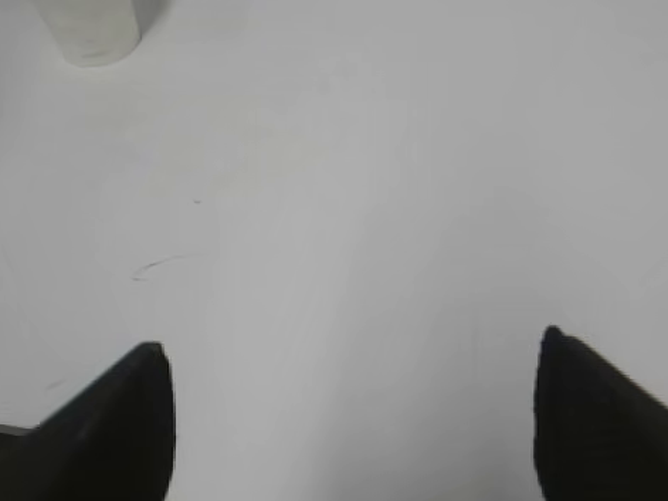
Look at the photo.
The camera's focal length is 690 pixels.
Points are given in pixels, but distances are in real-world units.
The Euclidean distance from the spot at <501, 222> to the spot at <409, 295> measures 73 mm.
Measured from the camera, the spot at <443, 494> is 316 mm away.
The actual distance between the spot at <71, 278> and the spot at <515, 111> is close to 282 mm.
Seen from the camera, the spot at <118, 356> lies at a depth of 355 mm.
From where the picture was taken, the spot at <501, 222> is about 394 mm away.
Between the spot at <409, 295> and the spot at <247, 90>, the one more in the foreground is the spot at <409, 295>.
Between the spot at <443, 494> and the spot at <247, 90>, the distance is 275 mm.
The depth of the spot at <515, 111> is 440 mm.
